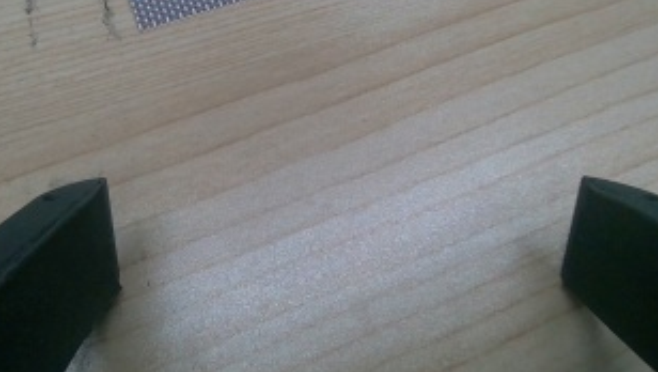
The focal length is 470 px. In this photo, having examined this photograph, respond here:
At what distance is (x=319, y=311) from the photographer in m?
0.099

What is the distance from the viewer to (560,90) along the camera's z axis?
4.90 inches

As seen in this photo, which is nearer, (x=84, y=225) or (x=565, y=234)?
(x=84, y=225)

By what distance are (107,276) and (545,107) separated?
0.361 ft

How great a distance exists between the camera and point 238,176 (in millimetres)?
110

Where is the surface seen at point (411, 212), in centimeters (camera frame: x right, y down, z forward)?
(1.9, 0.6, 10.9)

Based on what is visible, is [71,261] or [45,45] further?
[45,45]

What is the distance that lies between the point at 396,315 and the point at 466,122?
5.1 cm

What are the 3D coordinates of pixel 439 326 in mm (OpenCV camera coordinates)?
(23, 29, 100)

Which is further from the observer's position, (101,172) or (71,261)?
(101,172)

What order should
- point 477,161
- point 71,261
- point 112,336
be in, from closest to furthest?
point 71,261, point 112,336, point 477,161

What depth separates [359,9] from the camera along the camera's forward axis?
132mm

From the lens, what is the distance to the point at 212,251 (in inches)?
4.04

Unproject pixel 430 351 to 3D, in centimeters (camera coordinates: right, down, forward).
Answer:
(2.0, 3.4, 9.8)

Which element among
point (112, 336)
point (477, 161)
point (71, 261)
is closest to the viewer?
point (71, 261)

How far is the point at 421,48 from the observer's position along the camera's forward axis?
12.8 cm

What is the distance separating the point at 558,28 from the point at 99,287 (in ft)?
0.433

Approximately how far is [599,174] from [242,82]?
9.1 centimetres

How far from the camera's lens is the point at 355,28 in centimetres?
12.9

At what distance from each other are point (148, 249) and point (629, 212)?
92 mm

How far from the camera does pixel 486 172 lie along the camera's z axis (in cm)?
11.4

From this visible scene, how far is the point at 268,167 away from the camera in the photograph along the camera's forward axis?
0.365 feet

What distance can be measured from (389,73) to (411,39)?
0.52 inches
